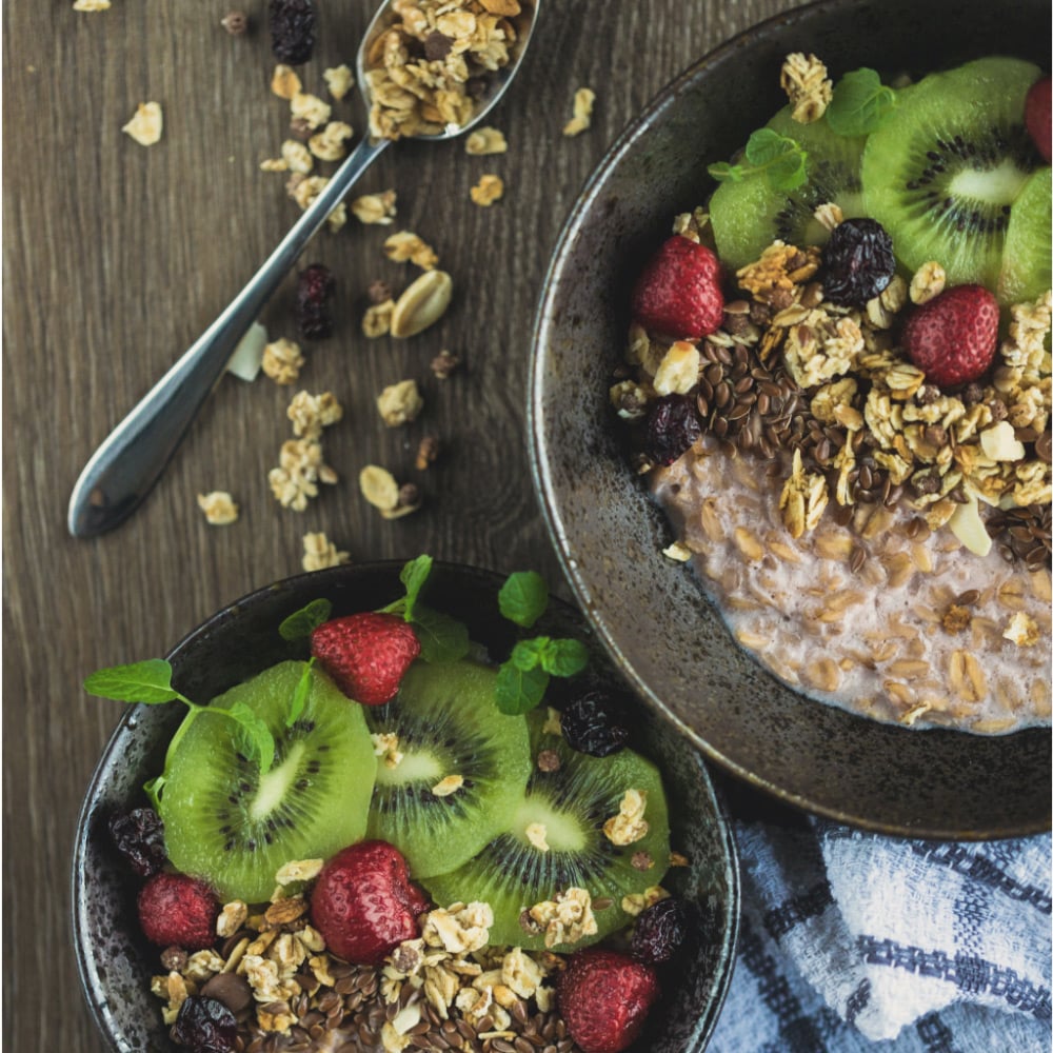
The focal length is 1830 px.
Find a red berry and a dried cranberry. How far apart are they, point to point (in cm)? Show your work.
Red berry: at (366, 902), depth ≈ 37.5 cm
Dried cranberry: at (857, 262), depth ≈ 36.6 cm
Gap across the image ≈ 16.3 cm
Depth gap = 37.5 − 36.6 = 0.9 cm
Total distance = √(gap across the image² + depth gap²) = √(16.3² + 0.9²) = 16.3 cm
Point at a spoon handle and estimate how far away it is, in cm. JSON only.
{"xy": [193, 378], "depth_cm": 42.3}
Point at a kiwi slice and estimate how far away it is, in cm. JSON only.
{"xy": [569, 842], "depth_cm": 39.5}
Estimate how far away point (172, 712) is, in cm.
39.5
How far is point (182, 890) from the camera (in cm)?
38.5
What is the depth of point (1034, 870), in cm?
41.2
